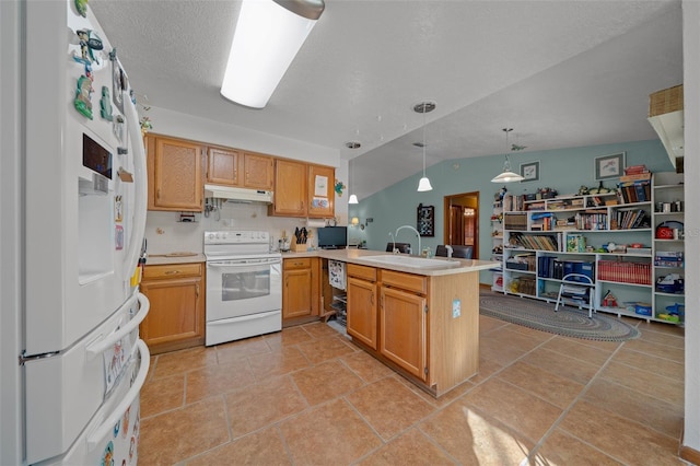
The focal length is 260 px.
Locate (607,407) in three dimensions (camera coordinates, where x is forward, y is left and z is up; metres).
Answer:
(1.74, -1.73, -1.17)

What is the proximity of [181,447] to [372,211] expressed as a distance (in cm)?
782

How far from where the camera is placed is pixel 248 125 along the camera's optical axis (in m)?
3.16

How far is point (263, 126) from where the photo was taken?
319 centimetres

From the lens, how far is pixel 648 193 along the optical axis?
3.43 metres

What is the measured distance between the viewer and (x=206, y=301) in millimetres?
2617

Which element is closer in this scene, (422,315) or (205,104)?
(422,315)

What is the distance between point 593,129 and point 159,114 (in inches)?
210

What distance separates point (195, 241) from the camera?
121 inches

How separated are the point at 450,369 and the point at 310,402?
104 centimetres

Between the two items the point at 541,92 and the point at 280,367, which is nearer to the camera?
the point at 280,367

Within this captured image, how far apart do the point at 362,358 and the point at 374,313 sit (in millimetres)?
459

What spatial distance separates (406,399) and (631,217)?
4.17 m

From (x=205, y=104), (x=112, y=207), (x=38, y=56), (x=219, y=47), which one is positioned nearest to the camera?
(x=38, y=56)

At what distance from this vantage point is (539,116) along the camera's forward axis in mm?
3238

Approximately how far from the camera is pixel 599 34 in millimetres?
1702

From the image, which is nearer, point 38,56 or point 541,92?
point 38,56

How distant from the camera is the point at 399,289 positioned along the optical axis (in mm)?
2064

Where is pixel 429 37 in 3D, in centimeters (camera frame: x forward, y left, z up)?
(173, -53, 130)

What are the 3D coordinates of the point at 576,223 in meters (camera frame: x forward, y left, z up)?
(4.08, -3.57, 0.15)

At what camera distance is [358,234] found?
9.50 metres

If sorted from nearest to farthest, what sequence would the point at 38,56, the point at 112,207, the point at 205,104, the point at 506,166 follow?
1. the point at 38,56
2. the point at 112,207
3. the point at 205,104
4. the point at 506,166

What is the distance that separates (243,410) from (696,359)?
2.55 metres
